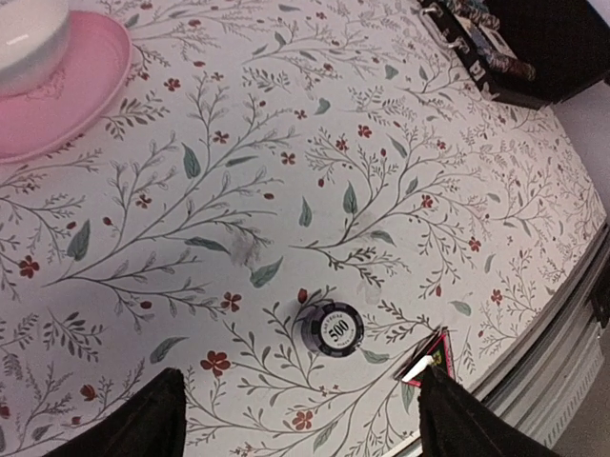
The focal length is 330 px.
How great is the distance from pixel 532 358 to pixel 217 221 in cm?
37.2

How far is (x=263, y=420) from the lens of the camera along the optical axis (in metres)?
0.203

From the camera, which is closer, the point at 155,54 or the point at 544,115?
the point at 155,54

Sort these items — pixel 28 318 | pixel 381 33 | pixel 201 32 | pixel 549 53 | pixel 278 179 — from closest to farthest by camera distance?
pixel 28 318 → pixel 278 179 → pixel 201 32 → pixel 381 33 → pixel 549 53

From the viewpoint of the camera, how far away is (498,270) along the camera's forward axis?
0.314m

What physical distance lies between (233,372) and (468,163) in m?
0.341

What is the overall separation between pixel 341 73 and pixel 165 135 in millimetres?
208

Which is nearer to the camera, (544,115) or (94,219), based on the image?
(94,219)

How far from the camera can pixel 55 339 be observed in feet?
0.582

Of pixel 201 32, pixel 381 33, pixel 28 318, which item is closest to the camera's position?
pixel 28 318

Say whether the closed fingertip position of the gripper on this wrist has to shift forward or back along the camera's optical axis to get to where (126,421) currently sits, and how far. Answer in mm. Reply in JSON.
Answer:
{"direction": "back", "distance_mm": 33}

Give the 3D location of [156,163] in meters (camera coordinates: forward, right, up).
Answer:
(0.246, -0.119, 0.050)

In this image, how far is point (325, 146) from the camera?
0.981ft

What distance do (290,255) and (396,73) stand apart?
28.1 cm

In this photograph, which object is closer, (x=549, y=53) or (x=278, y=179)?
(x=278, y=179)

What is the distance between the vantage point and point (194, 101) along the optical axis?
276mm

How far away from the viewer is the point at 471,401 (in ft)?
0.225

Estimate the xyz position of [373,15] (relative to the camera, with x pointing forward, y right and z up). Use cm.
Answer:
(41.8, 10.9, 31.8)

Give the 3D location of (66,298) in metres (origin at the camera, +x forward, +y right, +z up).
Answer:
(0.190, -0.171, -0.054)

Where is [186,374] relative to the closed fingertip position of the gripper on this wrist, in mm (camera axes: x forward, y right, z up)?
(106, -80, -53)

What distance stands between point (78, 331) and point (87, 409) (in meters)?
0.057

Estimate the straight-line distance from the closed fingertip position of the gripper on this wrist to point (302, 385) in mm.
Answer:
143

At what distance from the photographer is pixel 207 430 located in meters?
0.189

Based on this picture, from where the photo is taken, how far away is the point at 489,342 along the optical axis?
0.918 feet

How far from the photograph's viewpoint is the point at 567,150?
0.486 meters

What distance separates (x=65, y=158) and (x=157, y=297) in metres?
0.146

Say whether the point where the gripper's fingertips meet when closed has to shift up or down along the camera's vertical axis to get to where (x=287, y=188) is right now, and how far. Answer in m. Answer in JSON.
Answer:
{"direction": "up", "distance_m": 0.081}
